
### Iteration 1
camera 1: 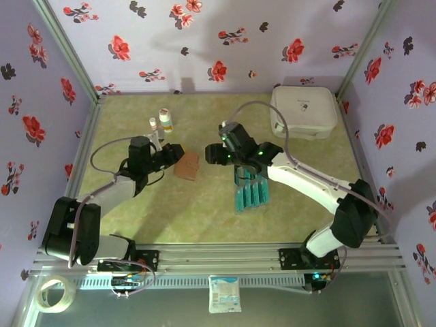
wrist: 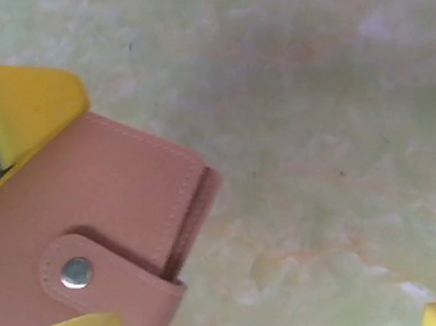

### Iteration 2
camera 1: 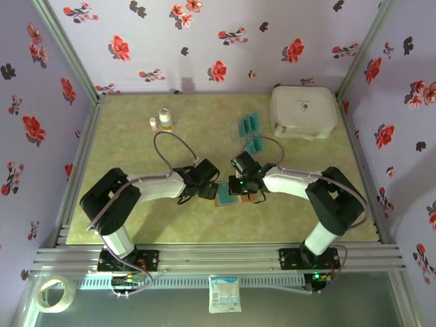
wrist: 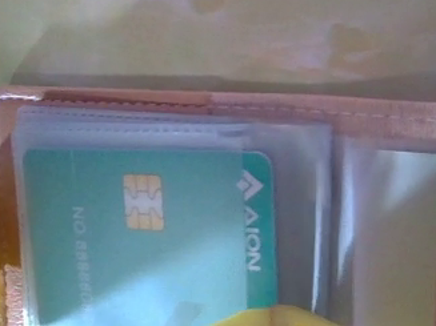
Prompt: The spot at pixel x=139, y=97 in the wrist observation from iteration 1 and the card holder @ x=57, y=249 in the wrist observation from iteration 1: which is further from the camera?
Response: spot at pixel x=139, y=97 in the wrist observation from iteration 1

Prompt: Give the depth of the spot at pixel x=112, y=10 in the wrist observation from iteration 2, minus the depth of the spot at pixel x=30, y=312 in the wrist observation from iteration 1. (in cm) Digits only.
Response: -7

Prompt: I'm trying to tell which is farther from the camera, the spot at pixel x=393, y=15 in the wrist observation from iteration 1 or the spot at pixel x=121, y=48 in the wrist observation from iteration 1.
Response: spot at pixel x=121, y=48 in the wrist observation from iteration 1

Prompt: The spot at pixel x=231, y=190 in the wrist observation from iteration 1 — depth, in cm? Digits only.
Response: 32

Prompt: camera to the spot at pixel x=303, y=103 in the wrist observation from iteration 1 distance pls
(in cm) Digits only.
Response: 31

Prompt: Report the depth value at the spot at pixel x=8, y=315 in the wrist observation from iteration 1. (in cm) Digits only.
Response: 18

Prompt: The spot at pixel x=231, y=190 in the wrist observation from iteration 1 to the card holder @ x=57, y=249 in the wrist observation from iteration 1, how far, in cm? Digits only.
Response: 15

